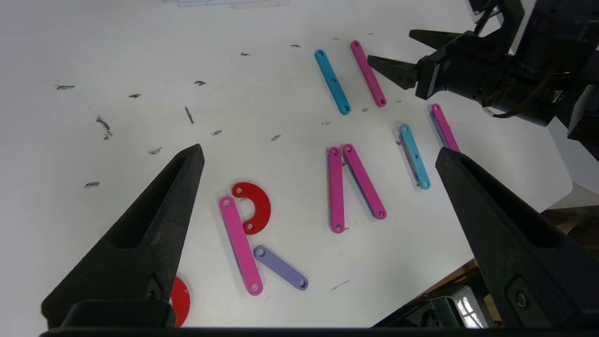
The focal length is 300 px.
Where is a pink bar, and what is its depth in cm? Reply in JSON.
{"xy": [335, 176], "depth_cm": 45.6}
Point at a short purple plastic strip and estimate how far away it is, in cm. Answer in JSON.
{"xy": [265, 255], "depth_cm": 39.8}
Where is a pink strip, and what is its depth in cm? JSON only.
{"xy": [234, 225], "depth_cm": 38.7}
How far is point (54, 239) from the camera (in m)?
0.328
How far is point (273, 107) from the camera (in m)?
0.458
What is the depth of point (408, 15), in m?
0.614
